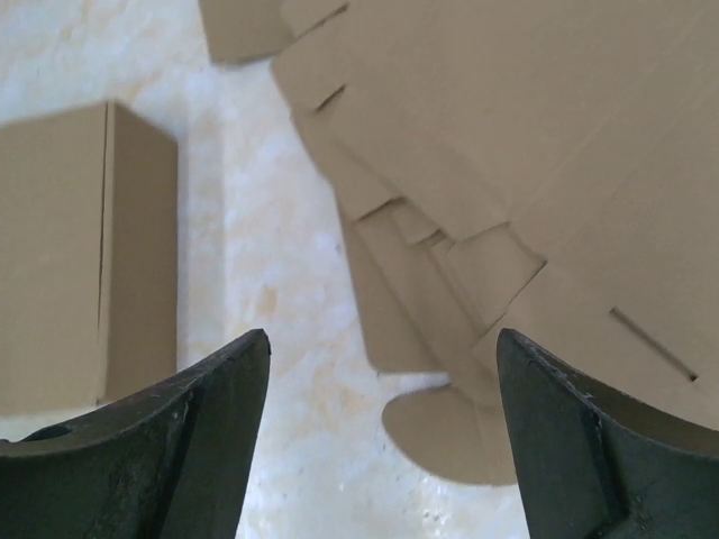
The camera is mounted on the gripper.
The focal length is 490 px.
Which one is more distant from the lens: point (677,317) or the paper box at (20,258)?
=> the paper box at (20,258)
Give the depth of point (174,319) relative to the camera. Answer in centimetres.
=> roughly 33.5 cm
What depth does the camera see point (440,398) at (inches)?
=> roughly 10.6 in
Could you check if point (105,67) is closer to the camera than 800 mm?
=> yes
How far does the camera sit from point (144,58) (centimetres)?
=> roughly 38.9 cm
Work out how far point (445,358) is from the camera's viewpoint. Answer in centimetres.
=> roughly 26.9 cm
